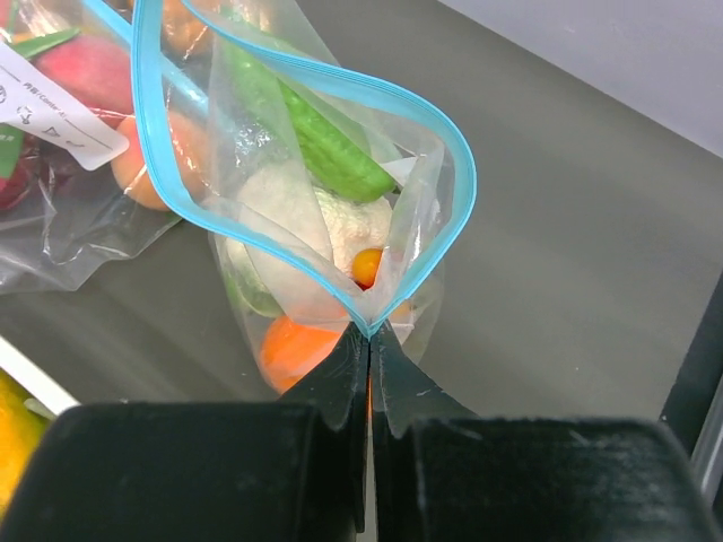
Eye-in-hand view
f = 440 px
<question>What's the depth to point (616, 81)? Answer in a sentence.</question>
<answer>The distance between the lens and point (616, 81) is 50.2 cm.</answer>
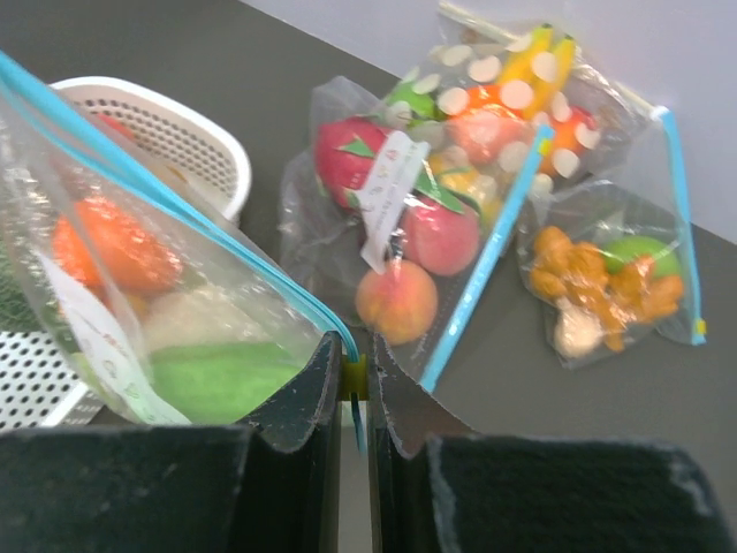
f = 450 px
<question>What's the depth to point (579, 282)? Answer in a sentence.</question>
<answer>The distance between the lens and point (579, 282) is 41.6 cm.</answer>
